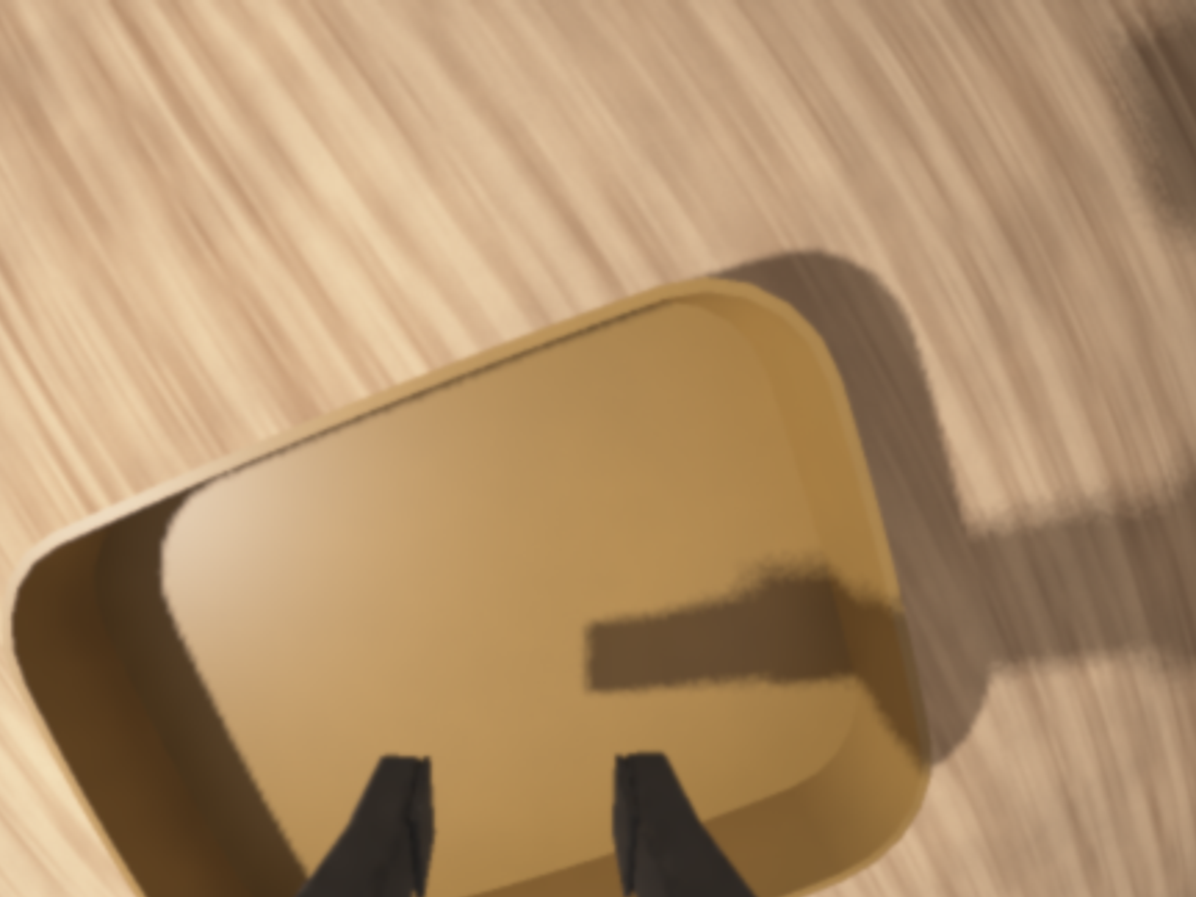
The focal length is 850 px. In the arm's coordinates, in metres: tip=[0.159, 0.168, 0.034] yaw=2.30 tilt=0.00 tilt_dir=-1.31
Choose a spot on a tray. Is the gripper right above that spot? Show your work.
Tray: pixel (494, 640)
Spot straight below the gripper: (522, 673)
Gap right in the image ≈ -0.007 m
Gap up in the image ≈ 0.010 m
Image right, in the arm's axes = (cos(yaw), sin(yaw)) = (cos(2.30), sin(2.30)) = (-0.666, 0.746)
Image up, in the arm's axes = (-sin(yaw), cos(yaw)) = (-0.746, -0.666)
Move = gap right × image right + gap up × image up = -0.007 × (-0.666, 0.746) + 0.010 × (-0.746, -0.666) = (-0.003, -0.012) m
Target = tip + move = (0.159, 0.168) + (-0.003, -0.012) = (0.156, 0.156) m
Distance to move = √((-0.003)² + (-0.012)²) = 0.012 m
Lined up (within 0.02 m)? 0.012 < 0.02, so yes
